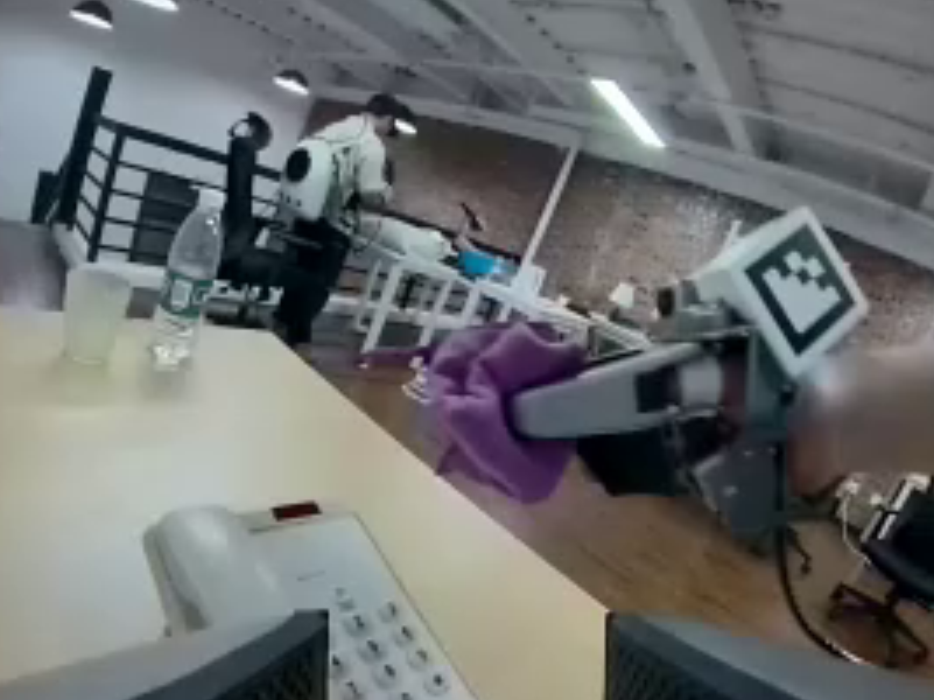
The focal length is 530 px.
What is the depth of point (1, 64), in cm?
351.3
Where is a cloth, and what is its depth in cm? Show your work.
Pixel: (484, 418)
Opposite edges: (491, 488), (510, 325)
Size in pixels = √((510 - 491)² + (488 - 325)²) = 164 px
True size ≈ 7.9 cm
Depth = focal length × true size / size in pixels = 530 × 7.9 / 164 = 25.5 cm
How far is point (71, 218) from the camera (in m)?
3.370
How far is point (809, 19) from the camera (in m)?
2.401
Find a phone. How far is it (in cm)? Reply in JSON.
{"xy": [351, 666], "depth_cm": 28.5}
